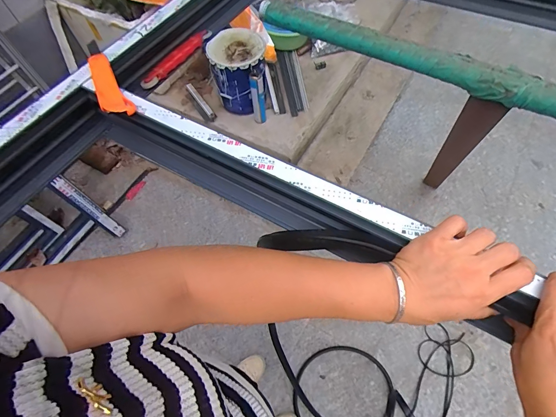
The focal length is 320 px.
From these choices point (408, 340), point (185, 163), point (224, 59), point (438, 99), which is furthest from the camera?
point (438, 99)

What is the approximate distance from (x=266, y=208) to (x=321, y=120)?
4.804 ft

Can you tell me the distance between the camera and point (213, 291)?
1.034ft

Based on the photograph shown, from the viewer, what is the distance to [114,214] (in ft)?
5.711

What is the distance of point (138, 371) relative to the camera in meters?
0.247

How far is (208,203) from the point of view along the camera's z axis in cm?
170.3

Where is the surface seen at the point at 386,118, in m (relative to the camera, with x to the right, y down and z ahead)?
(0.659, -0.548, 1.962)

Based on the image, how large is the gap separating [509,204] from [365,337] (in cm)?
104.7

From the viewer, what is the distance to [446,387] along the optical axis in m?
1.273

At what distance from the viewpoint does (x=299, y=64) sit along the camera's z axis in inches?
78.04

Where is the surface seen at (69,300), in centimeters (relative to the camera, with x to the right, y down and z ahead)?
(-15.4, 6.8, 23.8)

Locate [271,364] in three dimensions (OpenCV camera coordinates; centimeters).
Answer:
(-2.6, 65.0, 134.2)

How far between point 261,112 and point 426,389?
148.5cm

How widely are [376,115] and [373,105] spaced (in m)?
0.079

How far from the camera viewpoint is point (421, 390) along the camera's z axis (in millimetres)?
1266

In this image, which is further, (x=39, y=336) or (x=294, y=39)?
(x=294, y=39)

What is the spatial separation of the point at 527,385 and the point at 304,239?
0.832 ft

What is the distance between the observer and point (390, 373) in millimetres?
1301

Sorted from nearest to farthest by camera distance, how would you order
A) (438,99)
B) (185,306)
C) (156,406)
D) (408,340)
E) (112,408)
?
1. (112,408)
2. (156,406)
3. (185,306)
4. (408,340)
5. (438,99)

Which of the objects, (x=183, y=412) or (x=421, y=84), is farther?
(x=421, y=84)

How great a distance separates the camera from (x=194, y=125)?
44.9cm

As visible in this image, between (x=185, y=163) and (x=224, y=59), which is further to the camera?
(x=224, y=59)

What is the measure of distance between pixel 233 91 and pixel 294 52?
0.608 m
